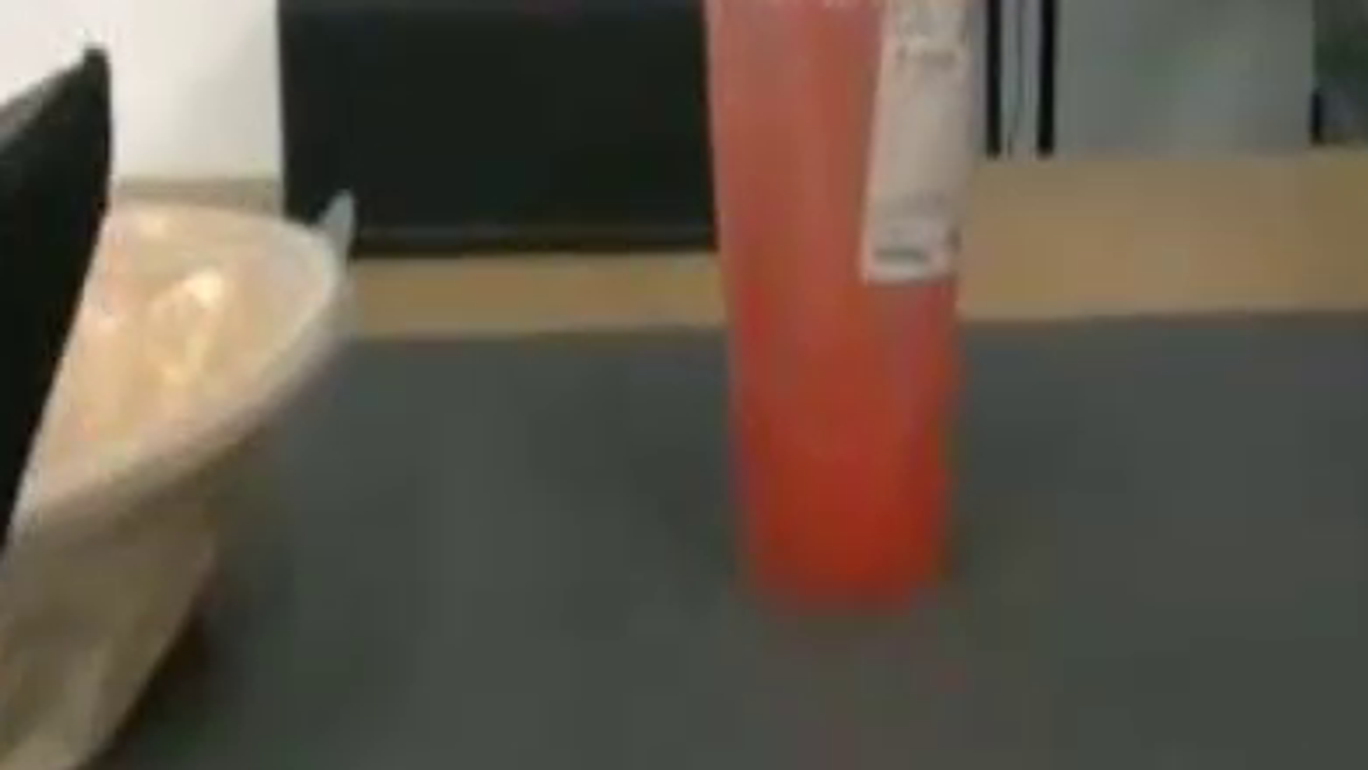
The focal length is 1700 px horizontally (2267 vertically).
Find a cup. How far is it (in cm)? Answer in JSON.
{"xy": [841, 92], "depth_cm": 42.7}
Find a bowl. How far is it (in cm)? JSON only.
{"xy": [159, 439], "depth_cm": 35.4}
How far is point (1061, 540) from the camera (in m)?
0.49
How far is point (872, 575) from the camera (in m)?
0.46
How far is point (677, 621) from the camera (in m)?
0.45
